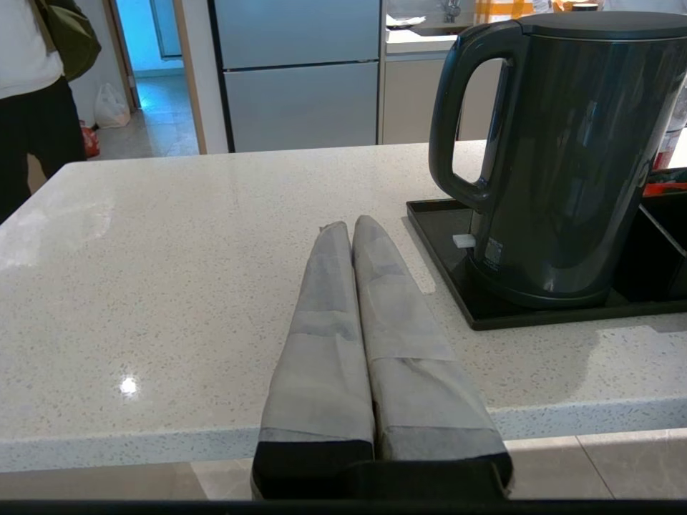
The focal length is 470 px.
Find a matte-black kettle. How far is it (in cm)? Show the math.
Position in the image: (564, 151)
Endpoints: (433, 109), (648, 173)
Size in pixels = √((648 − 433)² + (173 − 109)²) = 224 px
Physical size ≈ 18.1 cm
Distance = focal length × physical size / size in pixels = 470 × 18.1 / 224 = 38.0 cm
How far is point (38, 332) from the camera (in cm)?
46.6
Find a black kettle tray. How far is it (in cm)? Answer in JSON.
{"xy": [443, 244], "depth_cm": 56.1}
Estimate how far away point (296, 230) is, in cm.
60.9
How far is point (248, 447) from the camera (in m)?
0.367
